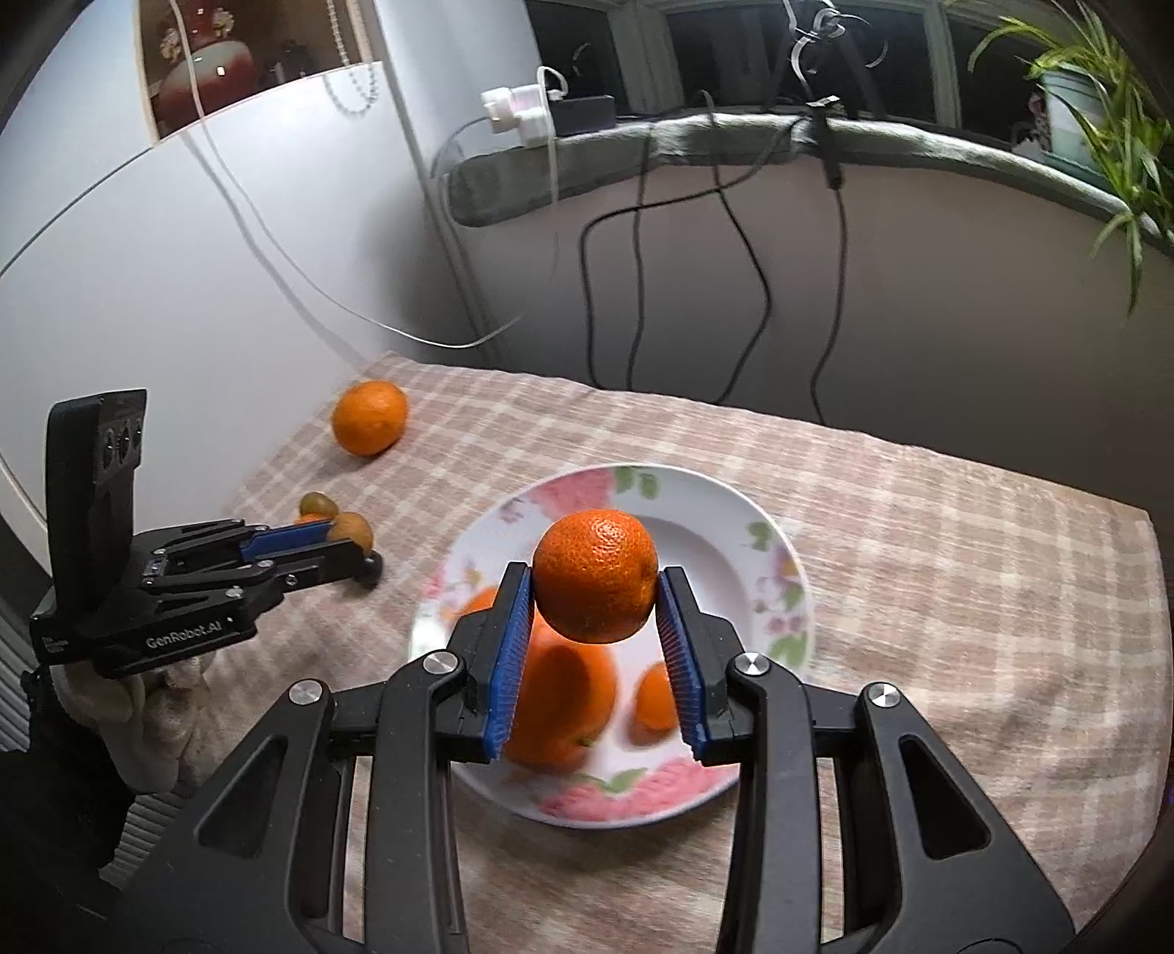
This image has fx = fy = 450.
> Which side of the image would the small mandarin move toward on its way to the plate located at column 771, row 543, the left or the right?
Right.
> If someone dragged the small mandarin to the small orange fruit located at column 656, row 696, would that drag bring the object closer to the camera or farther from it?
Farther.
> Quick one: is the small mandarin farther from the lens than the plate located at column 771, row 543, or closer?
Closer.
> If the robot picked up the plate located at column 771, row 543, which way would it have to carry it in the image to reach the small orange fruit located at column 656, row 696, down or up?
Down.
